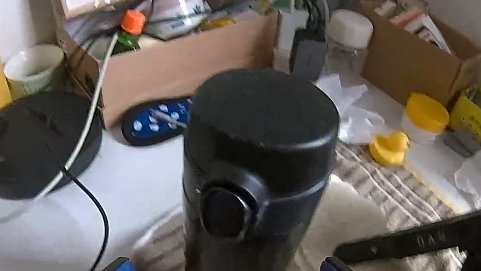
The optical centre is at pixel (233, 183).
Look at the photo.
> Taking the camera as the origin, where is the round black lid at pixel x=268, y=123? Express it as x, y, z in cm along x forward, y left, z up.
[12.7, -1.4, 1.8]
> Find the yellow-lidded jar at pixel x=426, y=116 in the camera frame (x forward, y left, z up) and report its coordinates in cm.
[45.1, -27.5, 8.0]
